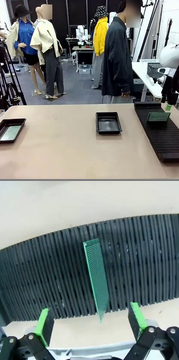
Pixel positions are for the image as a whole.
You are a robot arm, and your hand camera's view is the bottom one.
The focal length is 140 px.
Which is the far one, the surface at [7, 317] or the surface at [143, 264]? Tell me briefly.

The surface at [7, 317] is the more distant one.

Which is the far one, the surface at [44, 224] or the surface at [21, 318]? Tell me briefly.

The surface at [21, 318] is the more distant one.

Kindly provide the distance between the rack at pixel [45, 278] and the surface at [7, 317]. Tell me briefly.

Looks like 159 millimeters.

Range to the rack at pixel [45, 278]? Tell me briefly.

Looks like 255 millimeters.

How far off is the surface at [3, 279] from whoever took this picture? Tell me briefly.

Roughly 266 millimeters.

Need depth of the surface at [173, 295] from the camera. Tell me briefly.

Its depth is about 246 millimeters.

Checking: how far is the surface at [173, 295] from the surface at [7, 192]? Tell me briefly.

The distance is about 440 millimeters.

